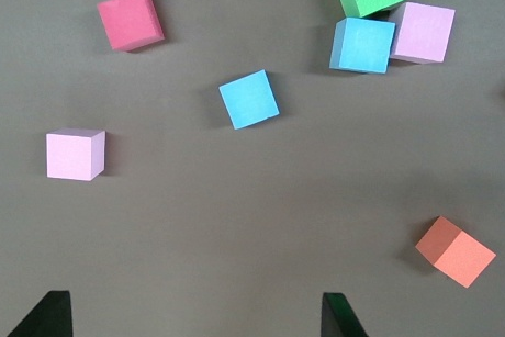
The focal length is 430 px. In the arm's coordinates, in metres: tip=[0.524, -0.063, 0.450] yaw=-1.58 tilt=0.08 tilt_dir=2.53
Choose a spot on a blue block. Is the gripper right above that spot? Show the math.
Blue block: pixel (249, 102)
Where the gripper would land: (230, 150)
Offset right in the image ≈ 0.027 m
Offset up in the image ≈ 0.070 m
Image right, in the arm's axes = (cos(yaw), sin(yaw)) = (cos(-1.58), sin(-1.58)) = (-0.009, -1.000)
Image up, in the arm's axes = (-sin(yaw), cos(yaw)) = (1.000, -0.009)
Move = offset right * image right + offset up * image up = 0.027 * (-0.009, -1.000) + 0.070 * (1.000, -0.009) = (0.070, -0.028) m
New position = tip + move = (0.524, -0.063) + (0.070, -0.028) = (0.594, -0.091) m
Distance to move = sqrt(0.070^2 + (-0.028)^2) = 0.075 m
Lined up (within 0.02 m)? 0.075 >= 0.02, so no
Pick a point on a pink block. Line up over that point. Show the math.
Pink block: pixel (130, 20)
Where the gripper would land: (230, 150)
Offset right in the image ≈ -0.121 m
Offset up in the image ≈ 0.175 m
Image right, in the arm's axes = (cos(yaw), sin(yaw)) = (cos(-1.58), sin(-1.58)) = (-0.009, -1.000)
Image up, in the arm's axes = (-sin(yaw), cos(yaw)) = (1.000, -0.009)
Move = offset right * image right + offset up * image up = -0.121 * (-0.009, -1.000) + 0.175 * (1.000, -0.009) = (0.176, 0.119) m
New position = tip + move = (0.524, -0.063) + (0.176, 0.119) = (0.700, 0.056) m
Distance to move = sqrt(0.176^2 + 0.119^2) = 0.212 m
Already lined up (within 0.02 m)? 0.212 >= 0.02, so no
